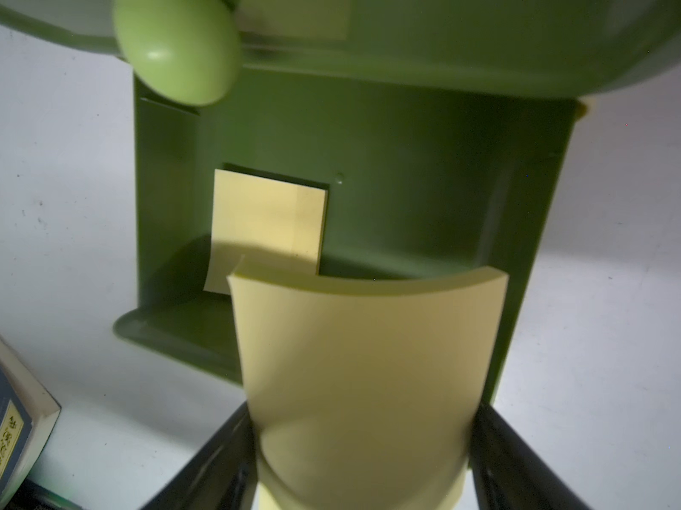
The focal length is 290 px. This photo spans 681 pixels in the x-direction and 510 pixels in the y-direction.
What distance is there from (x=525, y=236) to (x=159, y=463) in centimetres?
34.2

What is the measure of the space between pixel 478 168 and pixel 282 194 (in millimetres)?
113

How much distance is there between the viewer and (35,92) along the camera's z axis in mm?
247

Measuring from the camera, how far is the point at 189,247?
0.644 feet

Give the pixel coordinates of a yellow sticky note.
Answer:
(364, 353)

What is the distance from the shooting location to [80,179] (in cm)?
24.6

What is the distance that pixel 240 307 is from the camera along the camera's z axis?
73 mm

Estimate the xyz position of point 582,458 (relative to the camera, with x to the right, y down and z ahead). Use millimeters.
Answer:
(136, 106, 152)

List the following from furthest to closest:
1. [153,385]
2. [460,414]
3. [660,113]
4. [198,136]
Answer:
[153,385] → [198,136] → [660,113] → [460,414]

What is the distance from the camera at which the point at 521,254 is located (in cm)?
12.1

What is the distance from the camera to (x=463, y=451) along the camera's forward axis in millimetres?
81

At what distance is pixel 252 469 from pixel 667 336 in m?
0.193

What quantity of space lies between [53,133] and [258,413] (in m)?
0.299

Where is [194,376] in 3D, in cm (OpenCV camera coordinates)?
(-11.7, 9.2, 24.1)

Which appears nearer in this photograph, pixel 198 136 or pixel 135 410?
pixel 198 136

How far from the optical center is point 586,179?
131 millimetres

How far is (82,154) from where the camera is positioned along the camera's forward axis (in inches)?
9.48

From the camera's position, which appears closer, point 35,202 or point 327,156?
point 327,156
